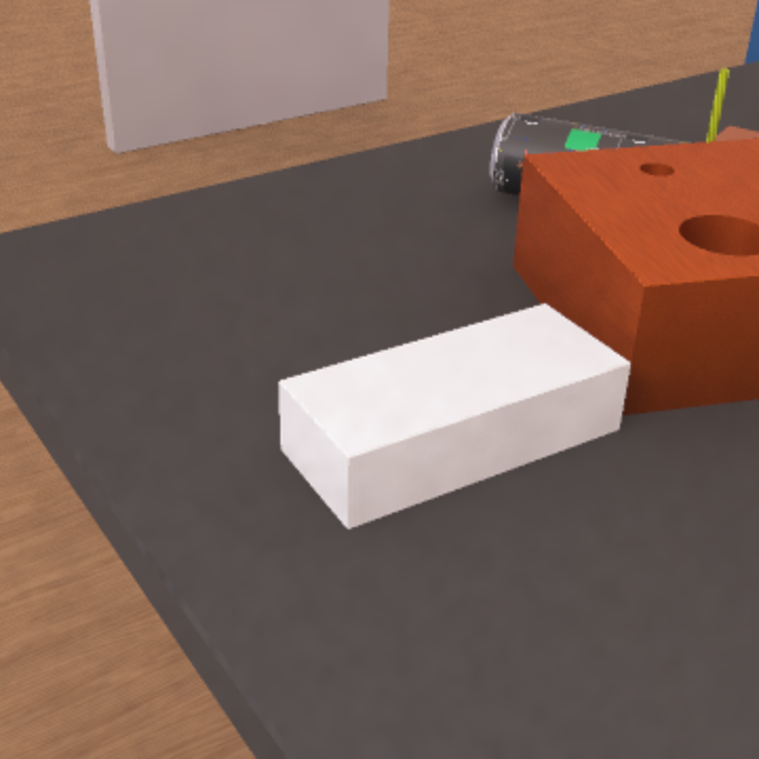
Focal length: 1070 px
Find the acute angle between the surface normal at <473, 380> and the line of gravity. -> 0°
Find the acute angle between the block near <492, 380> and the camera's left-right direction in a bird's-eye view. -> 30°
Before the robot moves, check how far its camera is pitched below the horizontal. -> 33°
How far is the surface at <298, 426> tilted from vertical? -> 0°
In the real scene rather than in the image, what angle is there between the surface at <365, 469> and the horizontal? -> 90°
